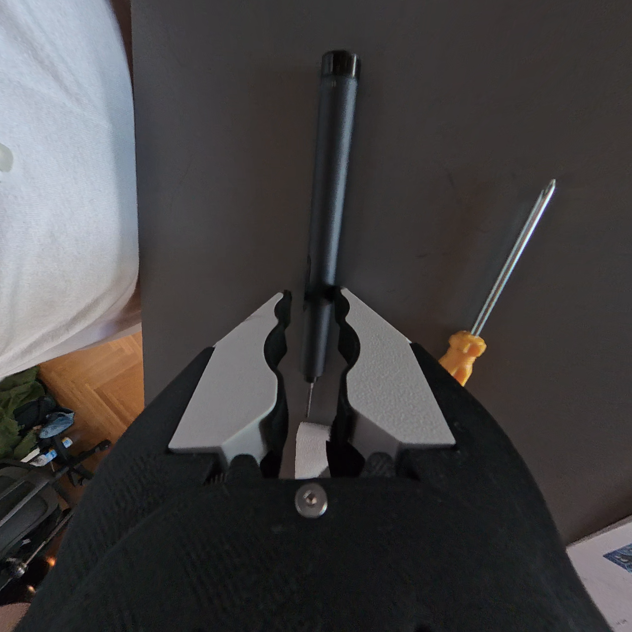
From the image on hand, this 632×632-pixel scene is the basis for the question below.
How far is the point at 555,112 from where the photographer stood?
0.108 m

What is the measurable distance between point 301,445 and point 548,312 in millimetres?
169

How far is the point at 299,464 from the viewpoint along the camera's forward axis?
19.9cm

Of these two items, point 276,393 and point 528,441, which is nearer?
point 276,393

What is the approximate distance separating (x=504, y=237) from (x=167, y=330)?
213 mm

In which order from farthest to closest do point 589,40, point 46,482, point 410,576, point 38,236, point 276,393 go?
point 46,482
point 38,236
point 589,40
point 276,393
point 410,576

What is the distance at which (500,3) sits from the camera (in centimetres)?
10.1

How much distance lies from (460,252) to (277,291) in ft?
0.333

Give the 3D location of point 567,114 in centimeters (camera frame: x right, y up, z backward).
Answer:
(10.2, 8.1, -10.7)

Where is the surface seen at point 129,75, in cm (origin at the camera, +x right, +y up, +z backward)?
(-9.8, 12.6, -13.9)

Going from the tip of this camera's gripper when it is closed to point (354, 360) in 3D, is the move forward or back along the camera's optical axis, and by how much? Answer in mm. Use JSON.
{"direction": "back", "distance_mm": 57}

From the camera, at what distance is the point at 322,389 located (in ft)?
0.595

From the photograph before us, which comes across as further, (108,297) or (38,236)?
(108,297)

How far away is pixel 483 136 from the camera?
0.115 meters

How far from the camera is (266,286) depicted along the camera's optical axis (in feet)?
0.535

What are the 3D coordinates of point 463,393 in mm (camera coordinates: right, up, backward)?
(42, -22, -76)

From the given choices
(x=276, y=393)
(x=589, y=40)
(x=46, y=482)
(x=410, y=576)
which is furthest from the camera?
(x=46, y=482)

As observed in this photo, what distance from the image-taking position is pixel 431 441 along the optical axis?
0.064m

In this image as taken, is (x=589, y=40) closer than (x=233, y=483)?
No

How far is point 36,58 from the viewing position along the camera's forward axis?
10.6 cm

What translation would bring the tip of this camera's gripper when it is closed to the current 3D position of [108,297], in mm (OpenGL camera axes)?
(-130, -1, -15)

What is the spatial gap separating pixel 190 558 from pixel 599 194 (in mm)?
183

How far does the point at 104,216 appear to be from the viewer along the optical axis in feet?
0.477

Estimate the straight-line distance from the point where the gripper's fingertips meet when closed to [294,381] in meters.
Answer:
0.067

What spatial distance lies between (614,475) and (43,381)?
290.6 cm

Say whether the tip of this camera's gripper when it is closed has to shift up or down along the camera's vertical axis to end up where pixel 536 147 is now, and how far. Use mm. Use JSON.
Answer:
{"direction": "up", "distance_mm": 58}

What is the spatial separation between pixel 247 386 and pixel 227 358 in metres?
0.016
